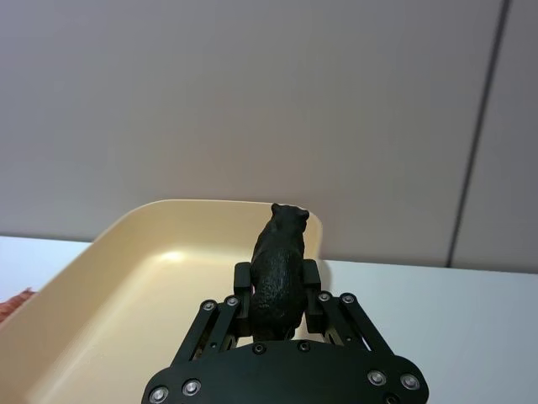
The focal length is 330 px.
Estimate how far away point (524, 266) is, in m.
0.354
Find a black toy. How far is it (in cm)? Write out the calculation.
Pixel: (285, 231)
Opposite edges: (251, 271), (301, 273)
Apparent size = √((301 - 251)² + (273 - 271)²) = 50 px
True size ≈ 2.4 cm
Depth = focal length × true size / apparent size = 330 × 2.4 / 50 = 15.8 cm
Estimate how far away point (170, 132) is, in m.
0.361
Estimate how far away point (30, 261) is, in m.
0.485
